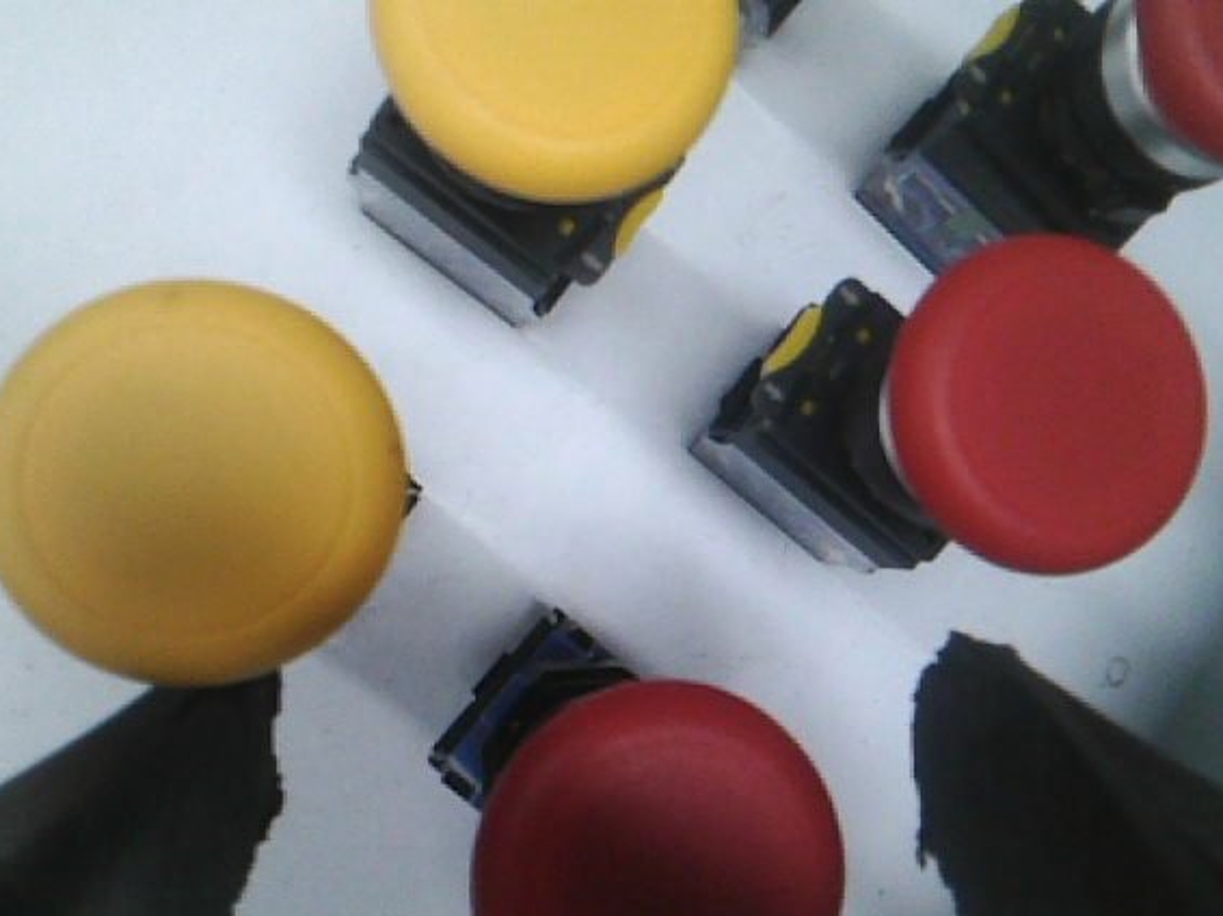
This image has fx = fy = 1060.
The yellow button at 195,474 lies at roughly 0.098 metres from the camera.
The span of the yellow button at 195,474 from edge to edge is 0.037 metres.
